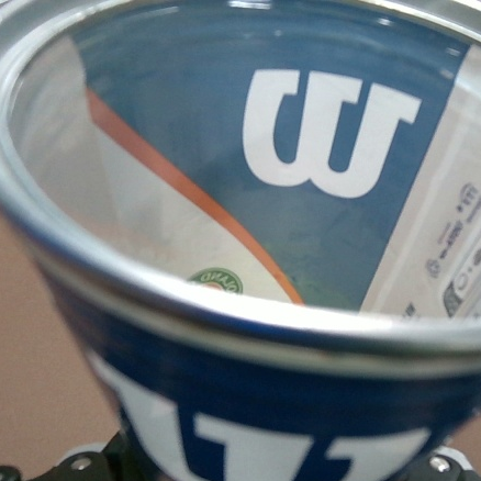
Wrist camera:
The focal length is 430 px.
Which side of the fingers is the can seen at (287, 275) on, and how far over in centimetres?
Right 0.4 cm.
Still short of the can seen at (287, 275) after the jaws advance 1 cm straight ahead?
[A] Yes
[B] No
A
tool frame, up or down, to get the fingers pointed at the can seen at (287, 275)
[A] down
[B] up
B
